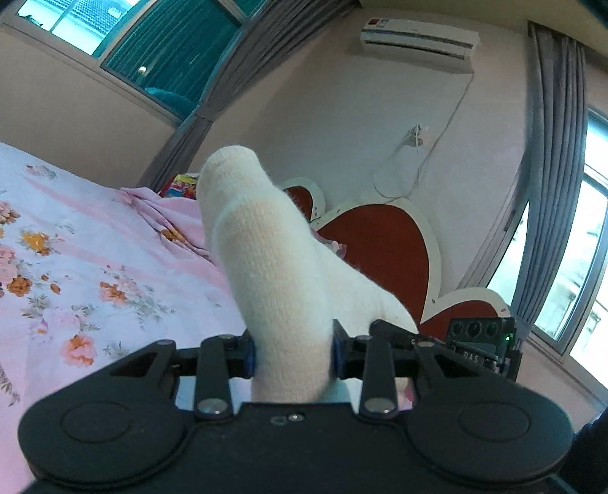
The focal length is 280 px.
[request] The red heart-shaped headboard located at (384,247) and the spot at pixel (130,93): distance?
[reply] roughly 165.7 centimetres
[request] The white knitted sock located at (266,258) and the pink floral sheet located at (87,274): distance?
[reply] roughly 48.0 centimetres
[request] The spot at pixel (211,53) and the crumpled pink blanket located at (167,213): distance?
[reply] roughly 145.7 centimetres
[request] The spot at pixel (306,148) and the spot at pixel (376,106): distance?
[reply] roughly 50.0 centimetres
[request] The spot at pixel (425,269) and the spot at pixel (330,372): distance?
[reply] roughly 106.2 centimetres
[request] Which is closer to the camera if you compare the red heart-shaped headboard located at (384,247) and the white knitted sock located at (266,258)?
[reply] the white knitted sock
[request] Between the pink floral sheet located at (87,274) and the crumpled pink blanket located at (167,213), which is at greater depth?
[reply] the crumpled pink blanket
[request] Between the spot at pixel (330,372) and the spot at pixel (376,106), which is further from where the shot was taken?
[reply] the spot at pixel (376,106)
